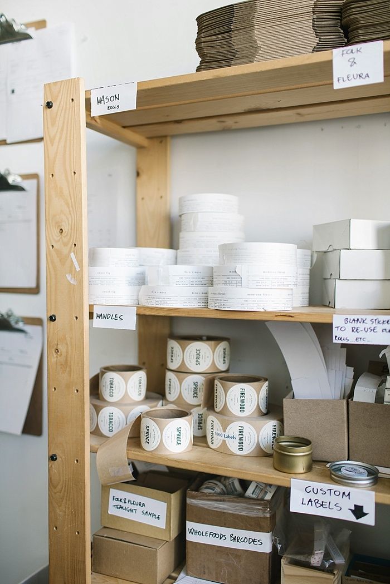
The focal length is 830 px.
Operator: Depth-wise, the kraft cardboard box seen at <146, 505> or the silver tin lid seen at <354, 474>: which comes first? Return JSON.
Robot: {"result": "silver tin lid"}
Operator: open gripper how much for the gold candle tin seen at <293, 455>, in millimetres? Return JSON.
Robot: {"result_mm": 66}
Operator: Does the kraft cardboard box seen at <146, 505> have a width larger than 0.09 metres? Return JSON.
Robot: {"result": true}
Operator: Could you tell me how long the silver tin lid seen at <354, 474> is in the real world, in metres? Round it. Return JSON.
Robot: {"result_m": 0.07}
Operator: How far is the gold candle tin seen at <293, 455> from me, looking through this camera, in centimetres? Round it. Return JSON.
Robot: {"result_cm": 130}
